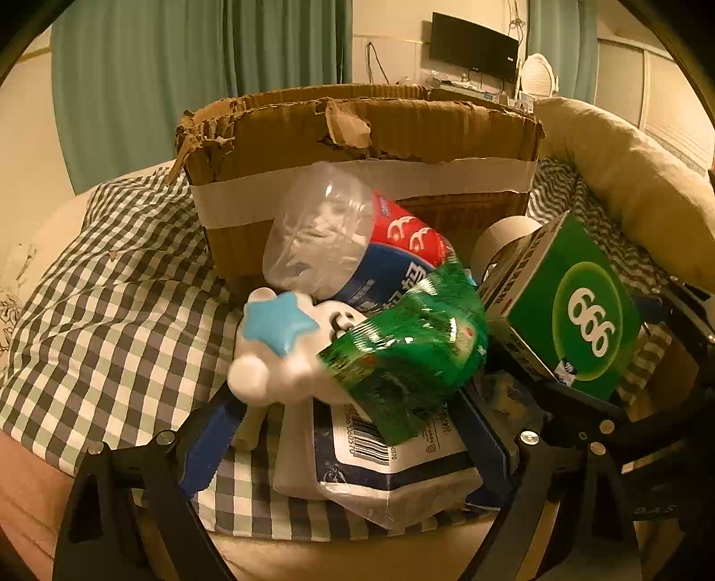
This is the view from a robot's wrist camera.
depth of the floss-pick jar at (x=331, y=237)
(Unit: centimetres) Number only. 9.9
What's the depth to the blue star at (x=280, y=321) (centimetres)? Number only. 8.7
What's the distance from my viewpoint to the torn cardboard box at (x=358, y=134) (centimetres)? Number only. 11.1
